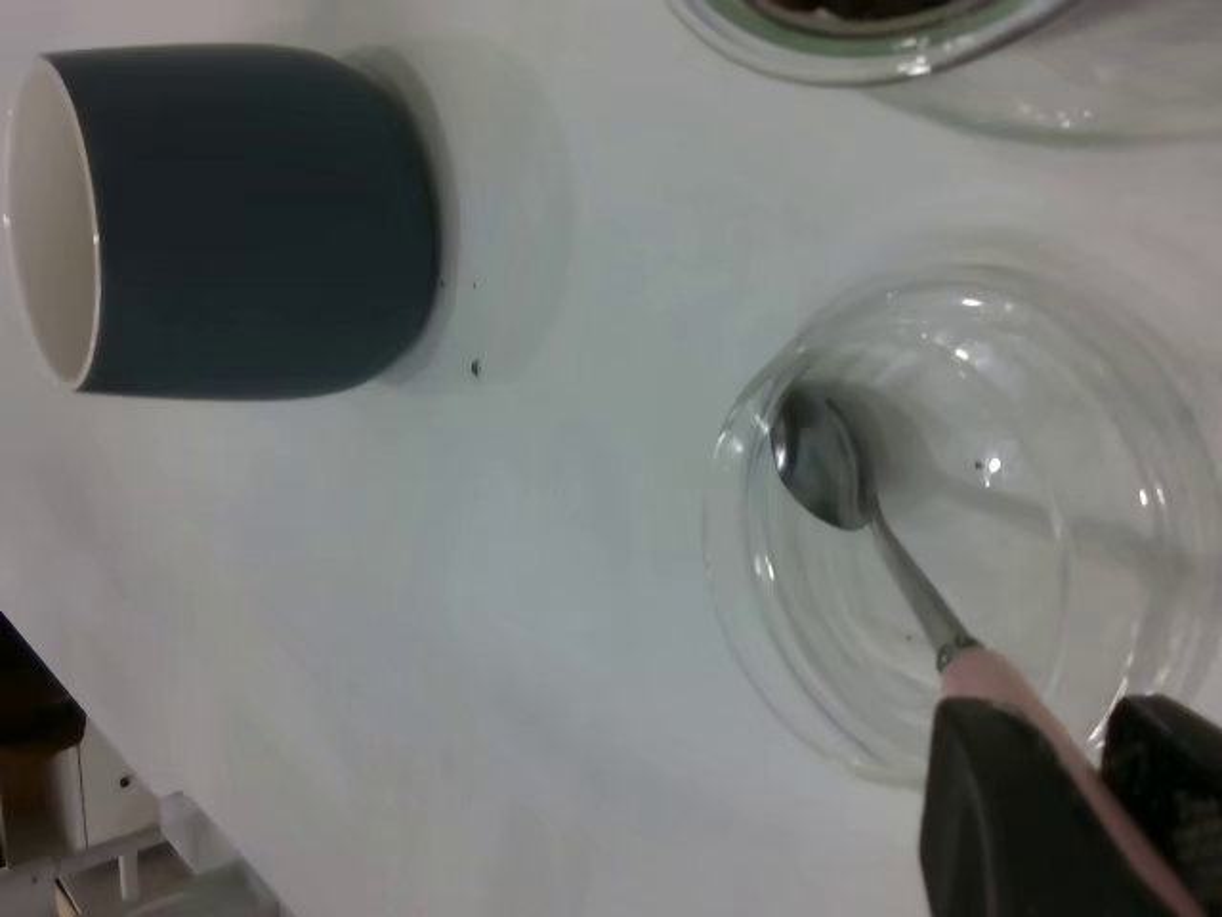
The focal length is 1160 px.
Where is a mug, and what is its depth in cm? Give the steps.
Location: (230, 220)
Endpoints: (224, 44), (224, 400)
Apparent size = 400 - 44 = 356 px
Actual size ≈ 8.9 cm
Depth = focal length × actual size / apparent size = 1160 × 8.9 / 356 = 29.0 cm
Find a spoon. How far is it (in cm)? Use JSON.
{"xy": [850, 488], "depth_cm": 21.0}
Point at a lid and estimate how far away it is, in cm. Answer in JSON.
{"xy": [955, 516], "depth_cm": 20.2}
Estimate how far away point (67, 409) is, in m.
0.601
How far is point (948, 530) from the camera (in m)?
0.204
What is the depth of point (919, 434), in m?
0.205
